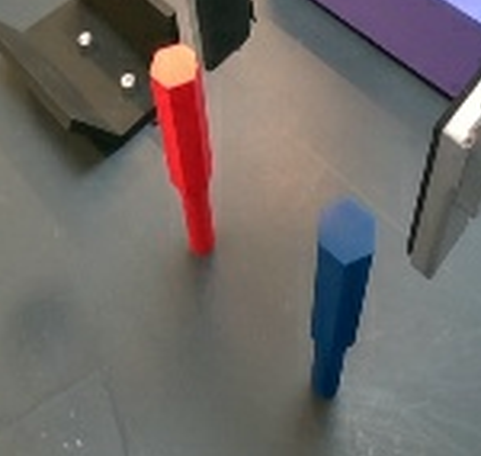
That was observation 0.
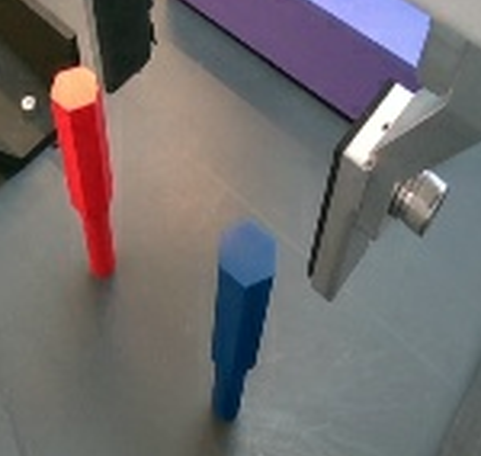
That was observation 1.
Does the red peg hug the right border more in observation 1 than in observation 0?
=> no
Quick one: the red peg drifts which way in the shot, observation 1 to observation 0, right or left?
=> right
